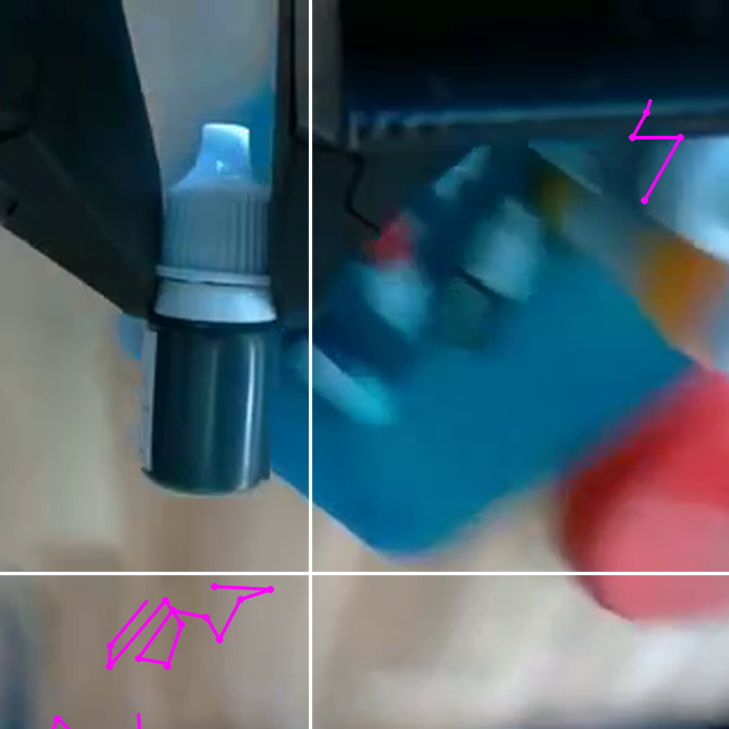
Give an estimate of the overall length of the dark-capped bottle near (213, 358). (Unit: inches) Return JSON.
{"answer_in": 2}
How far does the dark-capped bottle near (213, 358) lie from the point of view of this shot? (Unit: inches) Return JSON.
{"answer_in": 4}
